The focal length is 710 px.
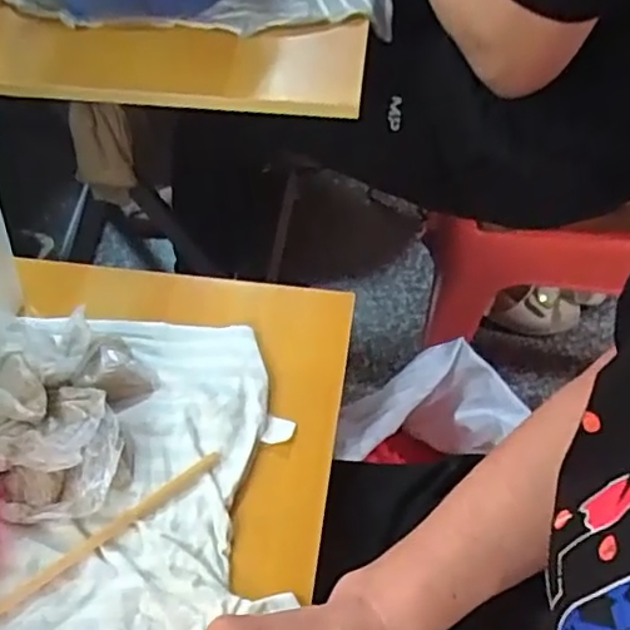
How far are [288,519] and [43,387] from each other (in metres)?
0.18

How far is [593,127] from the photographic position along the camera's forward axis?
686 mm

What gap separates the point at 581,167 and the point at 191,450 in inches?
19.04

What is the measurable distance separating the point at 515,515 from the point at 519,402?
1.778ft

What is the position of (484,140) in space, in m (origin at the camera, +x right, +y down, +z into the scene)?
(0.155, -0.152, 0.687)

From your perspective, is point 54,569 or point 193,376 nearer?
point 54,569

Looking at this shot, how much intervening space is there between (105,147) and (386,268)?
554 millimetres

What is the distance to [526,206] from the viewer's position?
74.8 centimetres

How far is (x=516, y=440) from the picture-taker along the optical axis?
1.341ft

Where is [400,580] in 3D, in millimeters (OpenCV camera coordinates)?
(42, 134, 337)

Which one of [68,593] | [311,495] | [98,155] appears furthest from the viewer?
[98,155]

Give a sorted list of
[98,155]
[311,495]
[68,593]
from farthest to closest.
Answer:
1. [98,155]
2. [311,495]
3. [68,593]

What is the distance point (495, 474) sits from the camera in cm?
39.0

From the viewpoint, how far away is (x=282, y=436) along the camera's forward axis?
0.47m

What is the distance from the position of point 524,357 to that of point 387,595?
0.84 m

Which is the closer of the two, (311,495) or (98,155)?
(311,495)

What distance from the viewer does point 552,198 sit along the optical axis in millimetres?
743

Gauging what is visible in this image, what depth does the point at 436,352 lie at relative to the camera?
0.89m

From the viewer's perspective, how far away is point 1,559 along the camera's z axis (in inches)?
16.22

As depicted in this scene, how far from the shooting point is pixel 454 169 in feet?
2.31

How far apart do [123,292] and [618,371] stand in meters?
0.37

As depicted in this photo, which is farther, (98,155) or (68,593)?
(98,155)

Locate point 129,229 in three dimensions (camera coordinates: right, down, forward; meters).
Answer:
(-0.331, -0.139, 1.290)
